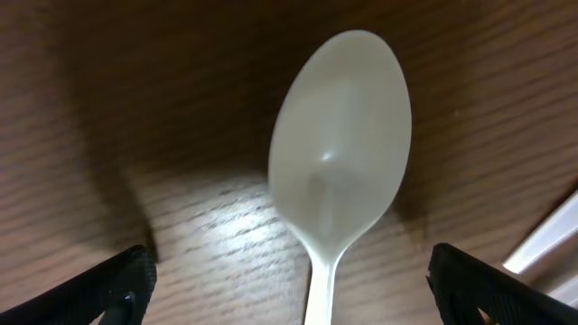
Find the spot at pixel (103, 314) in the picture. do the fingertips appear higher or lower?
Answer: higher
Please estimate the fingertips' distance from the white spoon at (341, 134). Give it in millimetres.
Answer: 46
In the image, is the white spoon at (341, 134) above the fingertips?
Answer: yes
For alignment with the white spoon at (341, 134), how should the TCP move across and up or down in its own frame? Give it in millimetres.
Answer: 16 to the right; 43 up
